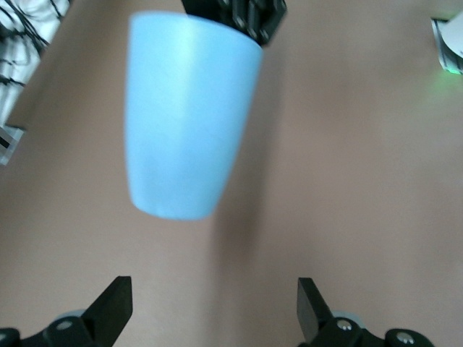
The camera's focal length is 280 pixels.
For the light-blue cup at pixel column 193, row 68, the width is 80 mm.
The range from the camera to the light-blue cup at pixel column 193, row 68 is 160 mm.
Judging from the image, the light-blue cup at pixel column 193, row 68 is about 124 mm long.
